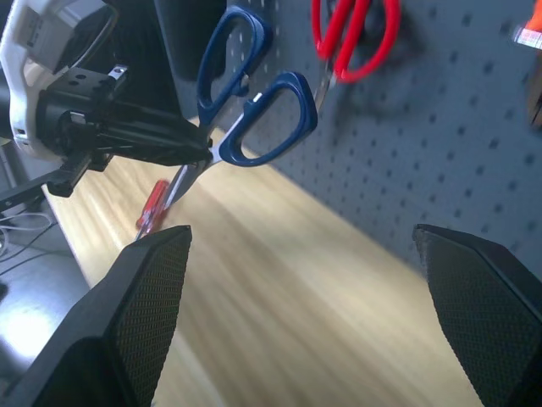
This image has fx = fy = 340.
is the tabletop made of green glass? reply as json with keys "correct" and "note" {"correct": false, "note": "the tabletop is light brown with a wood grain look, not green glass"}
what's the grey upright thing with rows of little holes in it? it's a pegboard.
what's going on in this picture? a black and white robot gripper is by a pair of blue-handled scissors above a light wooden tabletop, with red-handled scissors against a grey pegboard behind and two dark gripper fingers in the foreground.
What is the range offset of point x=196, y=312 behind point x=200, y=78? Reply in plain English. Close to 10.5 cm.
